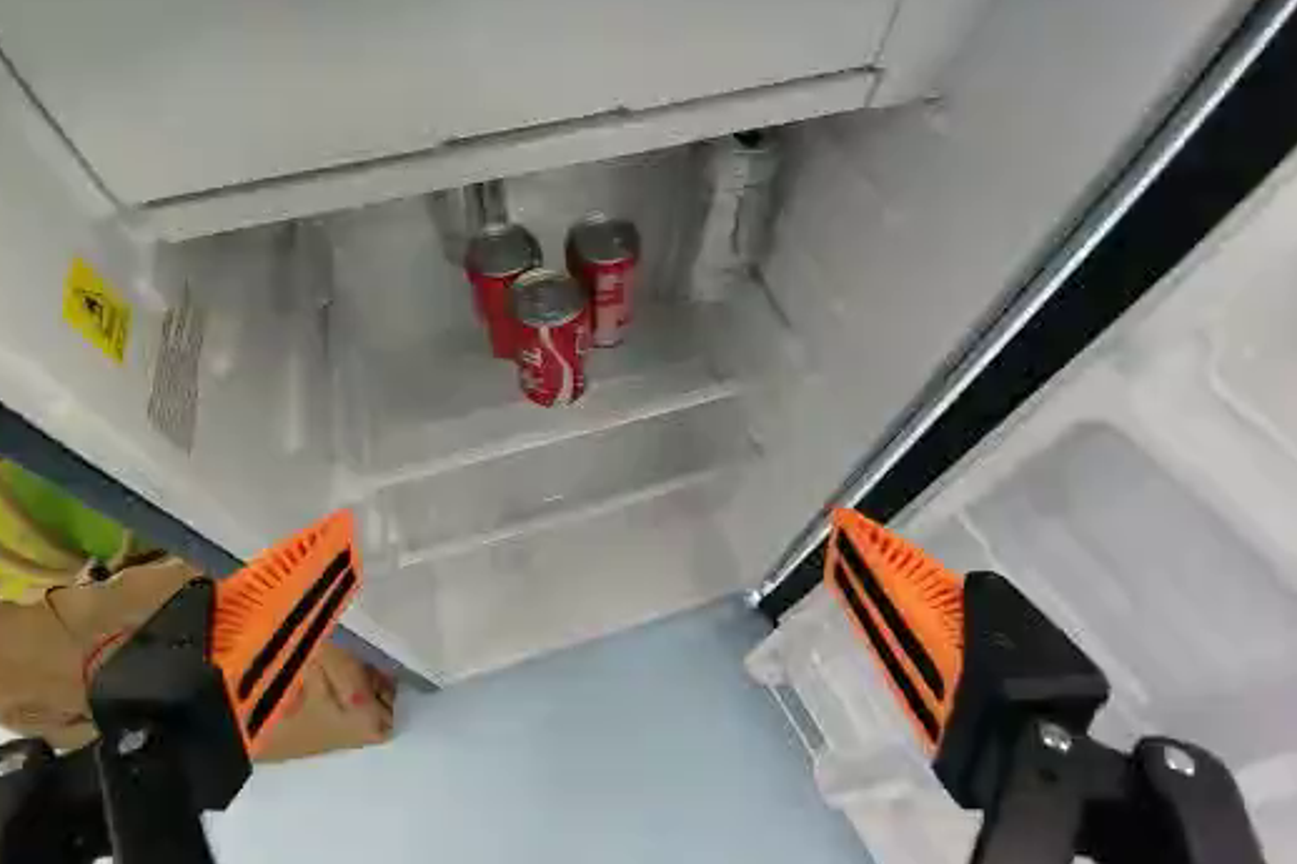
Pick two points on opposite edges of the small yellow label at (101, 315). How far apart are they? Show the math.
Physical size ≈ 3.1 cm
Edge pixels: (66, 280), (128, 342)
Size in pixels = √((128 − 66)² + (342 − 280)²) = 88 px
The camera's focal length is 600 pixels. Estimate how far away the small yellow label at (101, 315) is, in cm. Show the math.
Depth = focal length × physical size / size in pixels = 600 × 3.1 / 88 = 21.1 cm
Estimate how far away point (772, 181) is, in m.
0.44
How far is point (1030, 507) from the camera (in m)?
0.30
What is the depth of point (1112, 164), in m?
0.24
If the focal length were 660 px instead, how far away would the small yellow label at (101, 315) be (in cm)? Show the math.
Depth = focal length × physical size / size in pixels = 660 × 3.1 / 88 = 23.2 cm
